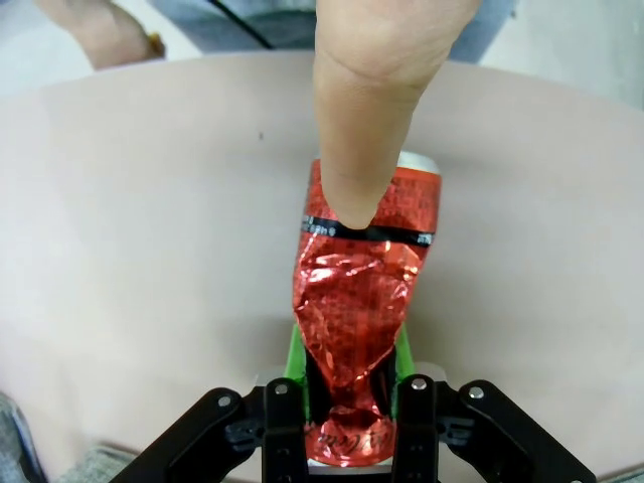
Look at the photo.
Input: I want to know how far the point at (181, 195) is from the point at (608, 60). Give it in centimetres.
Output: 142.1 cm
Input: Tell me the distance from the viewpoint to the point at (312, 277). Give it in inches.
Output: 5.2 in
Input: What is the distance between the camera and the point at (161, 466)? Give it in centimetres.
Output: 8.4 cm
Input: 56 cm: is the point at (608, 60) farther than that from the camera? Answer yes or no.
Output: Yes
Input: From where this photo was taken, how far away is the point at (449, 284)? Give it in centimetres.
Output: 16.8 cm
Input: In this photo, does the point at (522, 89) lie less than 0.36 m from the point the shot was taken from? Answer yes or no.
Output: Yes
